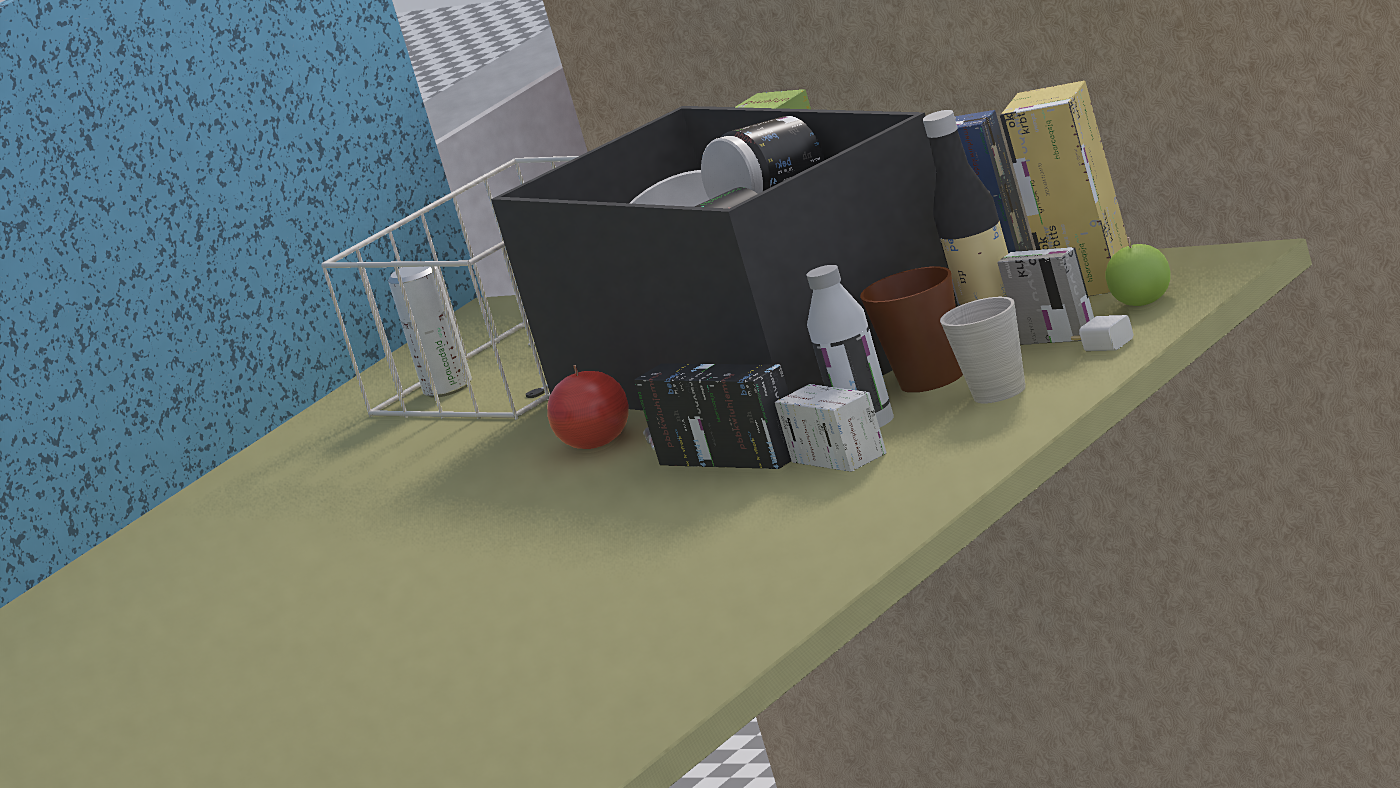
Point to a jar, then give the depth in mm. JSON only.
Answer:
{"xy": [759, 156], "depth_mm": 5080}

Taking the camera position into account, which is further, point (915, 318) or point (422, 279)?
point (422, 279)

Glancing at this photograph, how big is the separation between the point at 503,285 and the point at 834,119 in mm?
1839

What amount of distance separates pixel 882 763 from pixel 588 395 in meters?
1.139

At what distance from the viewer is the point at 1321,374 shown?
5448 millimetres

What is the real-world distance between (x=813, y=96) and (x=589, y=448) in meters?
0.779

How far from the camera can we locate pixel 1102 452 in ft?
18.543

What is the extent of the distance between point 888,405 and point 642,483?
0.245m

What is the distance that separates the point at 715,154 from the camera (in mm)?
5105

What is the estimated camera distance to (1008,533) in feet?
18.934

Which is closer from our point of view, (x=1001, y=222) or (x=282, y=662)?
(x=282, y=662)

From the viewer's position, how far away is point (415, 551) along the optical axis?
489.7cm

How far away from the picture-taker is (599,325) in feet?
16.792

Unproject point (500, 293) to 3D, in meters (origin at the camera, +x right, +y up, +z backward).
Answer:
(-0.266, 0.134, -6.908)

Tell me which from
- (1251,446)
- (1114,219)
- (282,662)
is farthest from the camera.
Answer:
(1251,446)

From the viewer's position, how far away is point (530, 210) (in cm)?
512.9

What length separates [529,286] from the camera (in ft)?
17.011

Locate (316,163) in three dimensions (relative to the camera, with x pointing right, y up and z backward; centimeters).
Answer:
(-40.7, 24.5, -549.4)
